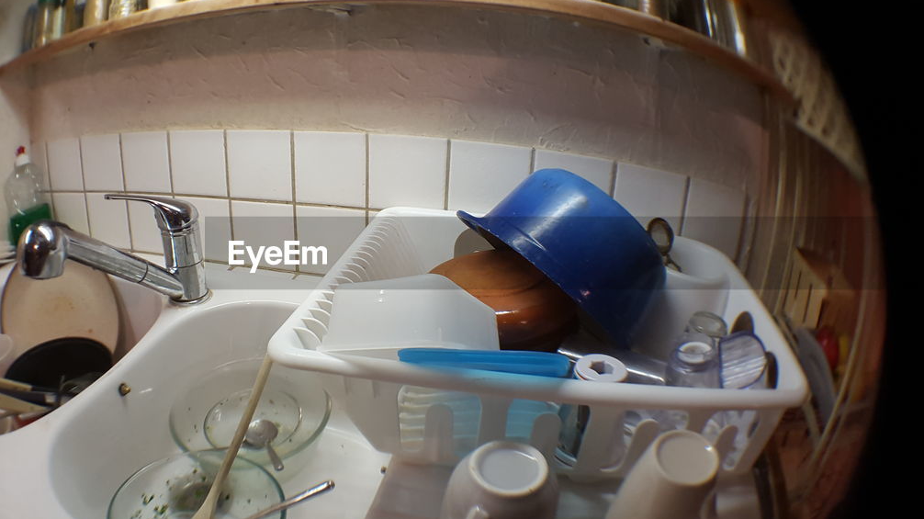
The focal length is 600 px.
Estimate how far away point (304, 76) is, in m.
0.551
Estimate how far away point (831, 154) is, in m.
0.523
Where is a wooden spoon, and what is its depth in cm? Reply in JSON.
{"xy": [231, 452], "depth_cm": 60.9}
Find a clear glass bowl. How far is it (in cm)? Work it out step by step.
Location: (276, 406)
Endpoints: (170, 410), (331, 414)
Span in pixels = √((331 − 170)² + (414 − 410)²) = 161 px
True span ≈ 17.9 cm
Depth = focal length × true span / span in pixels = 600 × 17.9 / 161 = 66.7 cm
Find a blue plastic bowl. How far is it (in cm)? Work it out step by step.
Location: (580, 248)
Endpoints: (512, 192), (648, 305)
Span in pixels = √((648 − 512)² + (305 − 192)²) = 177 px
True span ≈ 15.5 cm
Depth = focal length × true span / span in pixels = 600 × 15.5 / 177 = 52.5 cm
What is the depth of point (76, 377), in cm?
68.0
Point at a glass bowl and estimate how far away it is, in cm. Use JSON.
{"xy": [178, 504], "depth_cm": 61.8}
